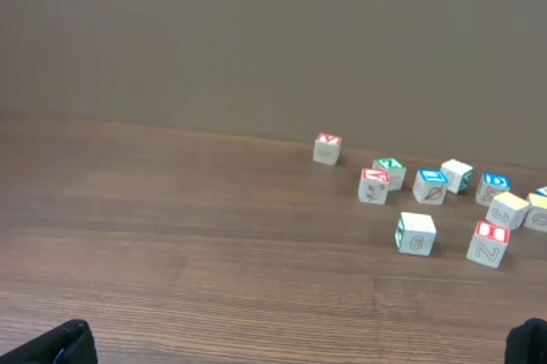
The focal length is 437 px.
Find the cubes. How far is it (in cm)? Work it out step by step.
Location: (495, 210)
Edges: (491, 202), (523, 219)
Size in pixels = √((523 - 491)² + (219 - 202)²) = 36 px
Actual size ≈ 3.8 cm
Depth = focal length · actual size / size in pixels = 437 · 3.8 / 36 = 46.1 cm
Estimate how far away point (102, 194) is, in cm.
45.0
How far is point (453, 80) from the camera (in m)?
0.59
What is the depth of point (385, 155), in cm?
62.3
